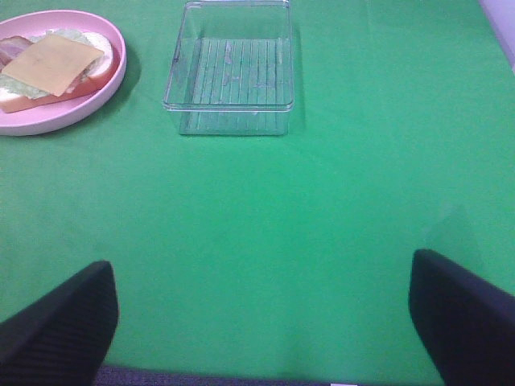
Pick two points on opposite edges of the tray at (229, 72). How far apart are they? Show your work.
Real size ~ 15.1 cm
Edges: (170, 67), (293, 67)
Apparent size = 293 - 170 = 123 px
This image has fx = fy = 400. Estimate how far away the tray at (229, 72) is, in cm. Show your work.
Distance = focal length * real size / apparent size = 400 * 15.1 / 123 = 49.1 cm
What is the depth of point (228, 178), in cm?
40.9
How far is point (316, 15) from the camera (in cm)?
57.0
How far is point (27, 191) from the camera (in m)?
0.402
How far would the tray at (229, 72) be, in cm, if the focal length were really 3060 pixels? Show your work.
Distance = focal length * real size / apparent size = 3060 * 15.1 / 123 = 375.7 cm
